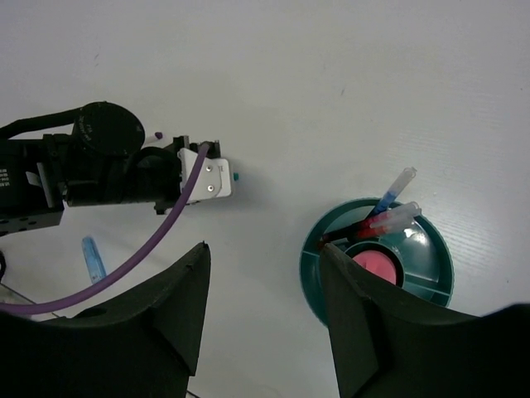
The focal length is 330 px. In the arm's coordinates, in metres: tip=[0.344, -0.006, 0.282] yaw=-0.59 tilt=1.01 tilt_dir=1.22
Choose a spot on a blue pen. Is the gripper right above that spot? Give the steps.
Blue pen: at (407, 174)
Going straight down, the gripper lands at: (347, 242)
Error right in the image ≈ 0.071 m
Error up in the image ≈ 0.061 m
Image right, in the arm's axes = (cos(yaw), sin(yaw)) = (cos(-0.59), sin(-0.59)) = (0.831, -0.556)
Image up, in the arm's axes = (-sin(yaw), cos(yaw)) = (0.556, 0.831)
Move = error right × image right + error up × image up = 0.071 × (0.831, -0.556) + 0.061 × (0.556, 0.831) = (0.093, 0.011) m
Target = tip + move = (0.344, -0.006) + (0.093, 0.011) = (0.437, 0.005) m
Length of the move = √(0.093² + 0.011²) = 0.094 m
Lined up (within 0.02 m)? 0.094 ≥ 0.02, so no
